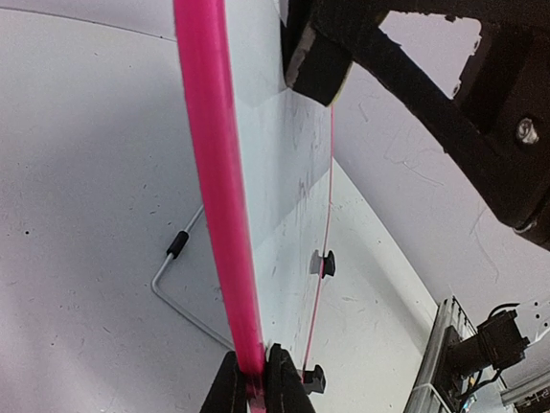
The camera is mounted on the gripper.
Is it the case that pixel (150, 394) lies farther from the camera than pixel (9, 389)? True or false? -> True
Is pixel (443, 302) farther from the camera than pixel (344, 311), or is it the other way around? -> Pixel (443, 302)
How far would I have to move to get from pixel (344, 311) to pixel (443, 302) in a straight line in millimetres? No need to be exact. -> 374 mm
Is pixel (70, 159) set back farther from the camera than pixel (193, 61)? True or false? -> True
Let me check the distance from pixel (203, 349) to pixel (9, 389). In millimetres, please. No need to be exact. -> 146 mm
Pixel (193, 61) from pixel (150, 394), distance in millimetres? No need to be exact. -> 217 mm
